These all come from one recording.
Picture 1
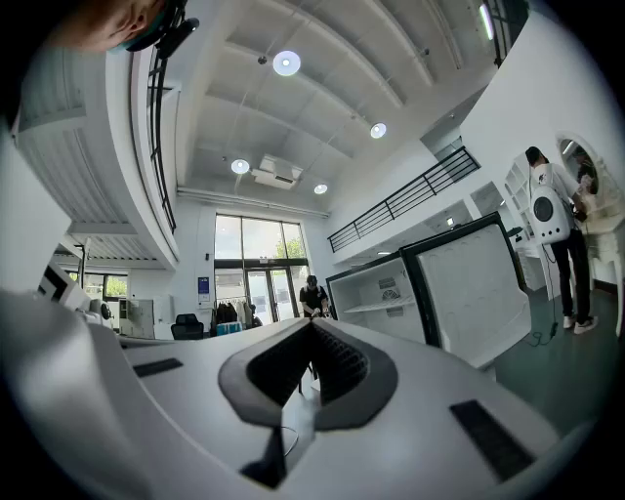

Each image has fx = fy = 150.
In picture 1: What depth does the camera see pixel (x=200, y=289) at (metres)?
3.12 meters.
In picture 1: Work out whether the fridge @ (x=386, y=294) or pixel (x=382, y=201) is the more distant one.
Pixel (x=382, y=201).
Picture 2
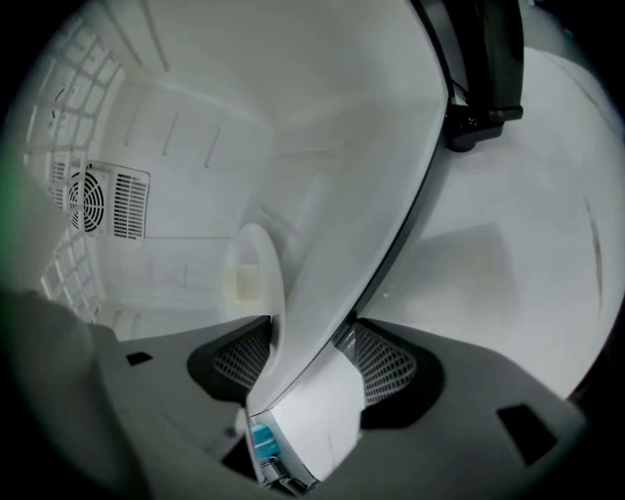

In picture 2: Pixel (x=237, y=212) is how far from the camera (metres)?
0.21 meters.
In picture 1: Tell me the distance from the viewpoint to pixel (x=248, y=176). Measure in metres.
4.42 meters.
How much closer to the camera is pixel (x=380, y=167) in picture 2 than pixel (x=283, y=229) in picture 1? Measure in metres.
5.39 meters.
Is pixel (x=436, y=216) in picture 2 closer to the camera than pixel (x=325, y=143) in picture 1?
Yes.
